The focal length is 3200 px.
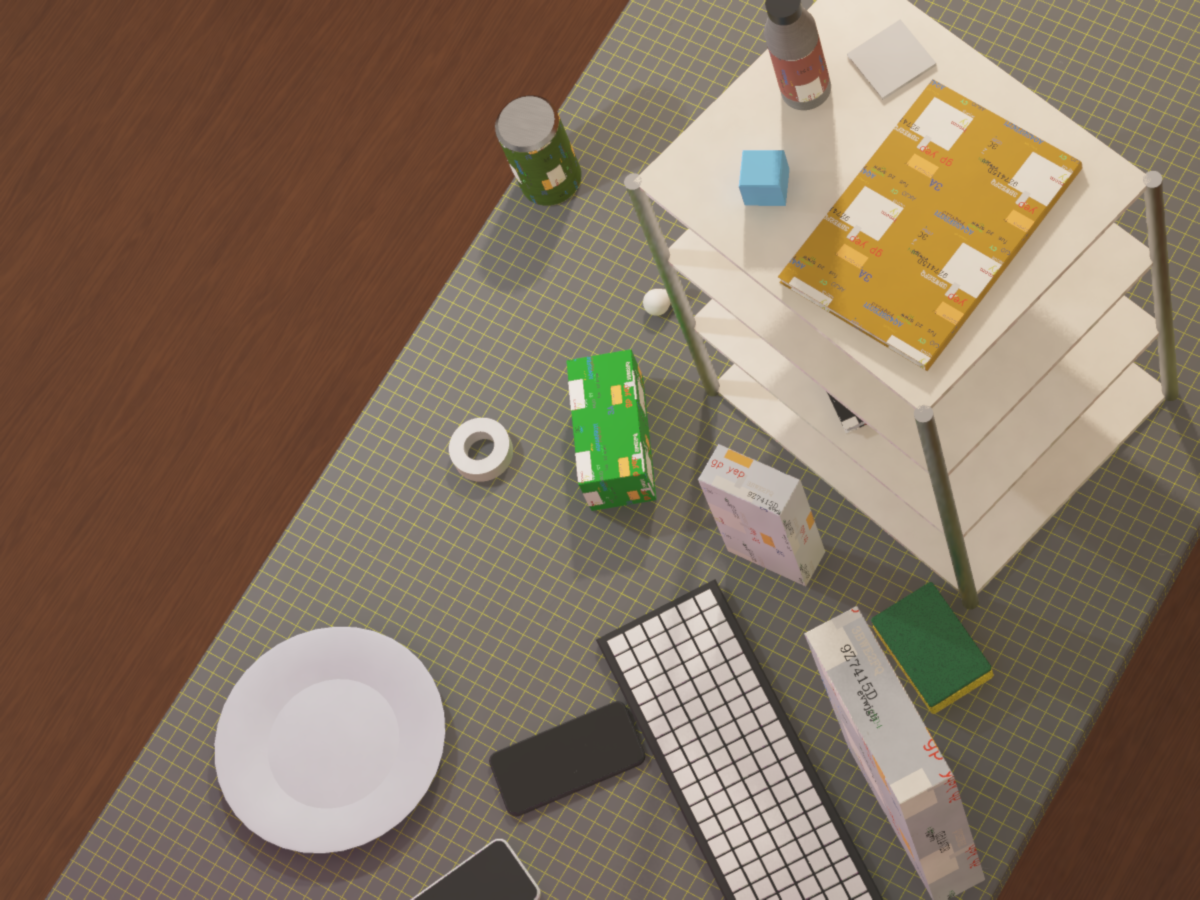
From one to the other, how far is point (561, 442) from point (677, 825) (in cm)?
42.3

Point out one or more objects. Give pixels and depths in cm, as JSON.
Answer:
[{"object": "book", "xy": [930, 224], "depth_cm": 272.2}, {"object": "box", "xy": [762, 514], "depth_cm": 295.4}]

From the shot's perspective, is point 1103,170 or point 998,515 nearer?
point 1103,170

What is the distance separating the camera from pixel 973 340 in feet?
8.801

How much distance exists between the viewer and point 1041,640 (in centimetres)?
301.9

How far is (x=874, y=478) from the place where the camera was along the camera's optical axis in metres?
3.113

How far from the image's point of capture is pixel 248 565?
13.680 feet

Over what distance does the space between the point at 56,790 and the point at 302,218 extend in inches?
33.56

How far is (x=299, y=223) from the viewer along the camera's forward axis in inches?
171.99

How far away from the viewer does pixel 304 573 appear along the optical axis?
125.97 inches

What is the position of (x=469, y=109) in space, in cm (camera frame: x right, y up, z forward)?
(-17.9, 46.7, 439.0)

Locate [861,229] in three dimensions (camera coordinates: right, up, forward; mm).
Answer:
(223, 188, 2733)

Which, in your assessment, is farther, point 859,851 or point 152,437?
point 152,437

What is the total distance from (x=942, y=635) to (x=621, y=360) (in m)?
0.424

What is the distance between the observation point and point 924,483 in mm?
2947

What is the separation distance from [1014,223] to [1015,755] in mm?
549

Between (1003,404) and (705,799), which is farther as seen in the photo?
(705,799)

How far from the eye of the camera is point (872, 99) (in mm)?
2797
